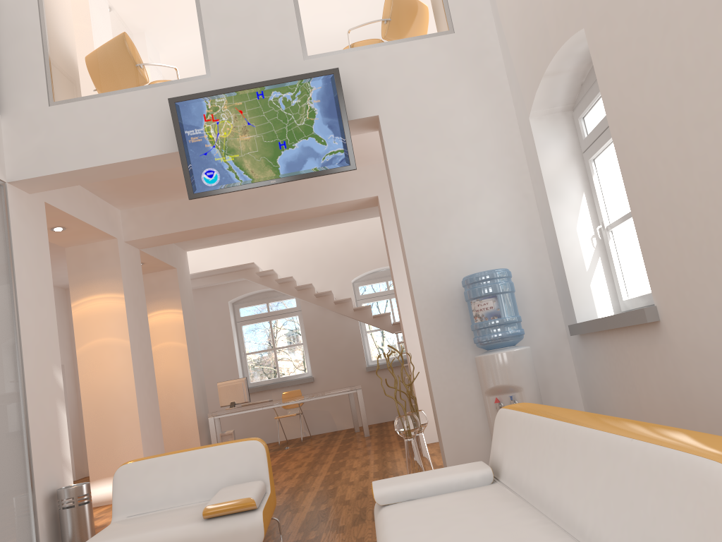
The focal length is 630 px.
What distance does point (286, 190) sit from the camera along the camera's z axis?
7.68m

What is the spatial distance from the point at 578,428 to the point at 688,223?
1429mm

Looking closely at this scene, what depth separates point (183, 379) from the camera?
937cm

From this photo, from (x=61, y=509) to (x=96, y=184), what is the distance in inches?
132

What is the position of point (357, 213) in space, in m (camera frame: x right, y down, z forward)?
(-0.05, -0.91, 9.94)

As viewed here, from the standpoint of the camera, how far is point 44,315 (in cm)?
542

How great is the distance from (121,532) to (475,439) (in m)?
2.64

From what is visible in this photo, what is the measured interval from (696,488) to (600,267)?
366 cm

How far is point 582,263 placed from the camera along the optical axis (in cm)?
468

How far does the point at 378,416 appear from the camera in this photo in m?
11.1

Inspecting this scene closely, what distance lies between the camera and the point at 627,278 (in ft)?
15.3

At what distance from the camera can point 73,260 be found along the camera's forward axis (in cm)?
740

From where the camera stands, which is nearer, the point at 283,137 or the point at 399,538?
the point at 399,538

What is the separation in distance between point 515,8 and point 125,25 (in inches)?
130

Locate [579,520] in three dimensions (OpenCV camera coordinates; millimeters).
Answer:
(618, 704, 1765)

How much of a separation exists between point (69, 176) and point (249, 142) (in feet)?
5.34

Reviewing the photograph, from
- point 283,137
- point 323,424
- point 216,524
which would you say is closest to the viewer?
point 216,524

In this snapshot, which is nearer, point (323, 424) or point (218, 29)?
point (218, 29)

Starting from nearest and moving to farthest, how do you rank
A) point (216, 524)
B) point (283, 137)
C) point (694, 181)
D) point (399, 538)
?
point (399, 538) → point (694, 181) → point (216, 524) → point (283, 137)

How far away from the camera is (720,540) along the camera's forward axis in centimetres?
111

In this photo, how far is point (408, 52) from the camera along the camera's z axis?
530cm

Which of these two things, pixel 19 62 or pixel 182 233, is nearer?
pixel 19 62

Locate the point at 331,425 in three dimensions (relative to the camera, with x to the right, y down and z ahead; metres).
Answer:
(-0.52, 2.73, 11.09)
